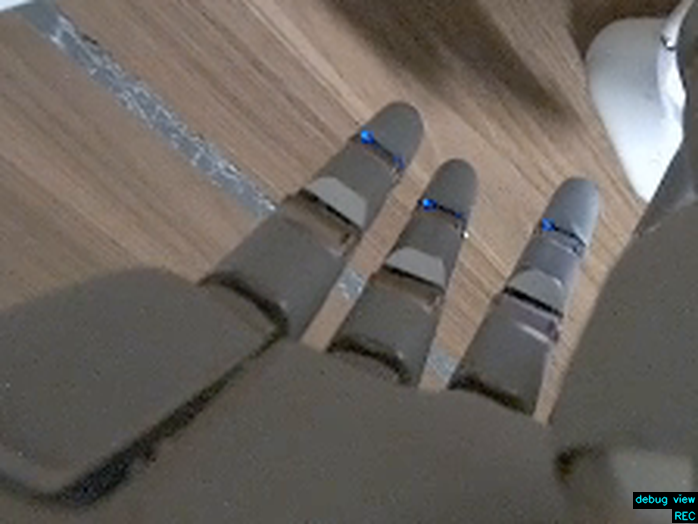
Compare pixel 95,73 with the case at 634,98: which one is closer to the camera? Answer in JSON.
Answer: {"estimate": "case at 634,98"}
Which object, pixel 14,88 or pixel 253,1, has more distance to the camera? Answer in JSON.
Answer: {"estimate": "pixel 14,88"}
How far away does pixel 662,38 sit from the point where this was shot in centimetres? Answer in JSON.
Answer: {"estimate_cm": 15.7}
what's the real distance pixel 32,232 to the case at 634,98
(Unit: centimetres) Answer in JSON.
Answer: {"estimate_cm": 32.1}
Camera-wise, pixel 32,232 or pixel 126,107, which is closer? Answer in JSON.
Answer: {"estimate": "pixel 126,107"}
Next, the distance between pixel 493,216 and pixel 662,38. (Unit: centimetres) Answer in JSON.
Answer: {"estimate_cm": 10.5}
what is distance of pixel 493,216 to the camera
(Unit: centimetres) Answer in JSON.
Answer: {"estimate_cm": 25.4}
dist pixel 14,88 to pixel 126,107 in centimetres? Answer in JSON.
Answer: {"estimate_cm": 4.8}
